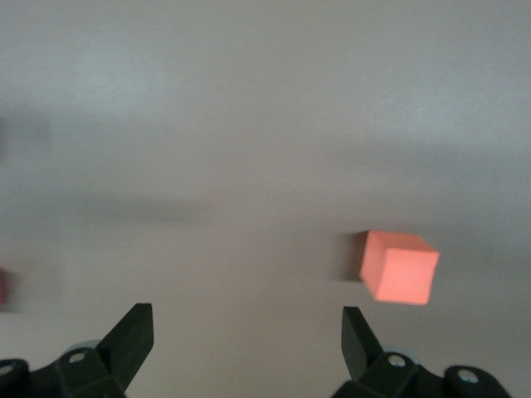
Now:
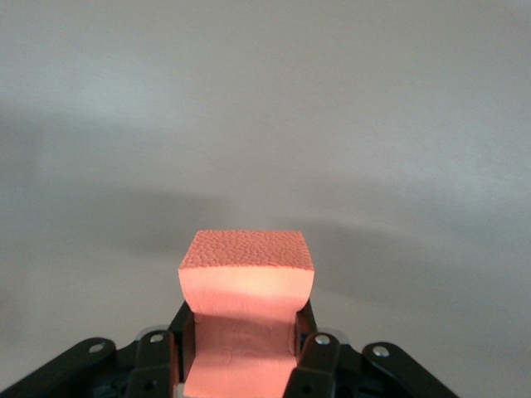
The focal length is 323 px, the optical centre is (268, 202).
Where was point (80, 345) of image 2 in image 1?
on the gripper
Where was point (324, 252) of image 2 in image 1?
[306, 182]
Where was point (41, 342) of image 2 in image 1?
[77, 288]
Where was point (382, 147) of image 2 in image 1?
[345, 81]
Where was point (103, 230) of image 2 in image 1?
[113, 186]
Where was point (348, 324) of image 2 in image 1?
[334, 243]
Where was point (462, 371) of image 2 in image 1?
[436, 271]
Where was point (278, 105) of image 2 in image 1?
[249, 55]
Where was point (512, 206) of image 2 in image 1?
[466, 121]
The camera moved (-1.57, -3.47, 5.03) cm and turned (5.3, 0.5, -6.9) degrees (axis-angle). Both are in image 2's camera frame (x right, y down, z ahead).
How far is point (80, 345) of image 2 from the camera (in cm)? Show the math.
Same point in image 1: it moves with the camera, so can't triangulate
Depth ≈ 10.9 cm
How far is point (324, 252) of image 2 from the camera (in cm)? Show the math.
Same point in image 1: (306, 182)
Lens distortion: small
With the camera's turn undone = (306, 182) rotated by (-5.3, -0.5, 6.9) degrees = (303, 216)
Parallax in y = 216 - 252 = -36 px
Pixels from centre = 216 - 202 = 14 px
Depth = (focal length × move down - pixels from centre × move ahead) / parallax = (323 × (-3.47) - 14 × 5.03) / (-36) = (-1120.81 - 70.42) / (-36) = -1191.23 / (-36) = 33.1 cm
